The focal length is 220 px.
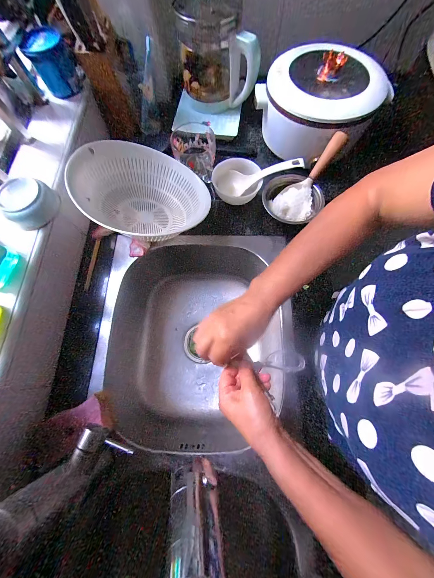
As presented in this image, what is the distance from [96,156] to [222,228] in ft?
1.011

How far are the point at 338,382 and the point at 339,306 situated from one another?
0.105 metres

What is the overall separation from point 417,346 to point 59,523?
40.9 cm

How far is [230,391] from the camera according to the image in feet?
1.047

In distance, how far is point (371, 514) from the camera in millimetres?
234

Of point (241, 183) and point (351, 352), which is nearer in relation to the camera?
point (351, 352)

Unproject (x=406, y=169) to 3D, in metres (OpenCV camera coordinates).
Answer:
(0.221, -0.140, 0.254)

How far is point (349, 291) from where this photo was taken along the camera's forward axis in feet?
0.945

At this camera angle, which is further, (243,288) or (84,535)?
(243,288)

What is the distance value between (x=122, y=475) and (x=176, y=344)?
323 mm

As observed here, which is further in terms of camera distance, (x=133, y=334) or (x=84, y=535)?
(x=133, y=334)

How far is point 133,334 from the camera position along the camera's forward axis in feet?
1.882

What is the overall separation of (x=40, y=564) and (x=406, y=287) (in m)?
0.430

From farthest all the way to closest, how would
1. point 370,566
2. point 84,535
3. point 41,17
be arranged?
1. point 41,17
2. point 84,535
3. point 370,566

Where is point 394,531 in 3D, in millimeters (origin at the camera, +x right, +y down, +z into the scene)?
(183, 250, 224)

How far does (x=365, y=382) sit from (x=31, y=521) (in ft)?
1.246

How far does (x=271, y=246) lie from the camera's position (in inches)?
20.04

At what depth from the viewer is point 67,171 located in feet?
1.348

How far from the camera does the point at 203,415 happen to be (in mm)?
529

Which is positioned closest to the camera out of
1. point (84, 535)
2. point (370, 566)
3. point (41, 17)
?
point (370, 566)

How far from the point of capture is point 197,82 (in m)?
0.562

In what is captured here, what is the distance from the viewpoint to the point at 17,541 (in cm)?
20.6

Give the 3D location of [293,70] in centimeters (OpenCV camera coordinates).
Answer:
(16.9, -48.3, 48.0)
